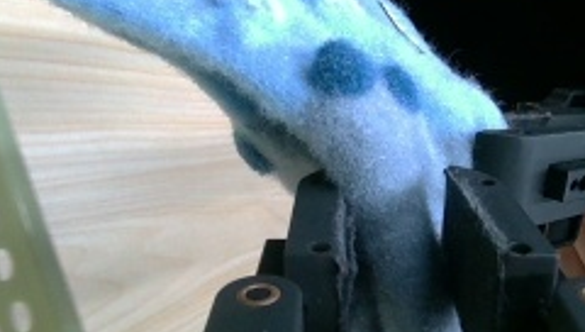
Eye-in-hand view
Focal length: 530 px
Prompt: Depth check: which is nearer the camera, the spot at pixel column 57, row 228 or the glove located at column 322, row 84?
Response: It looks like the glove located at column 322, row 84 is nearer.

Prompt: How far do you reckon the spot at pixel column 142, row 67 is from the spot at pixel column 569, row 142?
Response: ~0.262 metres

Prompt: Need to know the nearer one: the spot at pixel column 127, row 74 or the spot at pixel column 576, row 159.
Response: Closer: the spot at pixel column 576, row 159

Prompt: What's nearer the camera in this picture, the spot at pixel column 327, row 103 or the spot at pixel column 569, row 142?
Response: The spot at pixel column 327, row 103, I think.

Prompt: What is the distance between the camera and the spot at pixel column 142, row 67?
Response: I'd say 0.330 metres.

Prompt: How far into the scene is the spot at pixel column 532, row 147, counting from the camera?
Response: Close to 0.120 metres.

